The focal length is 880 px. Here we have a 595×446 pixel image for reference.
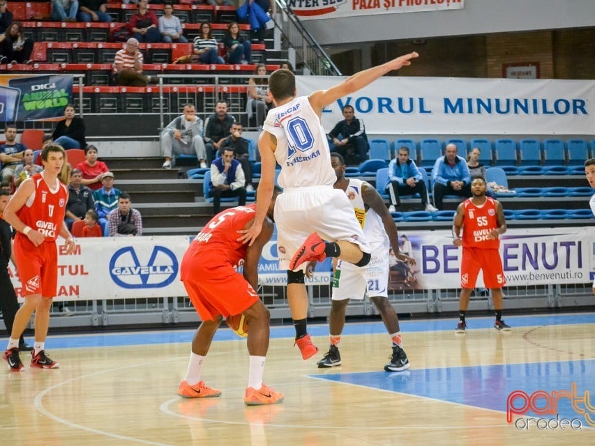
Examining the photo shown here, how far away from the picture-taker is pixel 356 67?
26.4m

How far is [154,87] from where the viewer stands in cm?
1831

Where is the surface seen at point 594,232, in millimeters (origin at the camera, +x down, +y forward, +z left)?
(160, 15090, -5050)

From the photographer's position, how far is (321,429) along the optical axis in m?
5.41

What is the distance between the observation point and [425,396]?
661 centimetres

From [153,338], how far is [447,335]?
401cm

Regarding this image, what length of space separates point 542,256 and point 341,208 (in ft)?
29.8

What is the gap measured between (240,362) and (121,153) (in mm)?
9227

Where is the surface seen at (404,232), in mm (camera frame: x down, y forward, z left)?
(151, 14177, -1719)

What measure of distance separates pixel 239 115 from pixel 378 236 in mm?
10088

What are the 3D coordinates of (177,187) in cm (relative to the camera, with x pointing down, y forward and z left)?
(-69, 1687, 229)

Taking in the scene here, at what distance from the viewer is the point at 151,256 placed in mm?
13413

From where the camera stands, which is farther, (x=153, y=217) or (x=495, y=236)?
(x=153, y=217)

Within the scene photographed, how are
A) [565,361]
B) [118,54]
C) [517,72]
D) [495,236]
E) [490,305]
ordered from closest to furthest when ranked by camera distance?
[565,361] → [495,236] → [490,305] → [118,54] → [517,72]

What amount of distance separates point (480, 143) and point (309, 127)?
13.5 metres

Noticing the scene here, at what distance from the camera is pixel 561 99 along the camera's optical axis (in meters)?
20.0

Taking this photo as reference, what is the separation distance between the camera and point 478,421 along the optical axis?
5.48 m

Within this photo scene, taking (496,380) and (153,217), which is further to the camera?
(153,217)

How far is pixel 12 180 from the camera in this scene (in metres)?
14.3

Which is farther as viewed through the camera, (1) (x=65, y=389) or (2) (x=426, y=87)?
(2) (x=426, y=87)

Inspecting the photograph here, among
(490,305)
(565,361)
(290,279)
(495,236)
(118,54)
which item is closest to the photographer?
(290,279)

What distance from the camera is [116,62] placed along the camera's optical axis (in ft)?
60.3

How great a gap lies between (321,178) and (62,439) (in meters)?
2.62
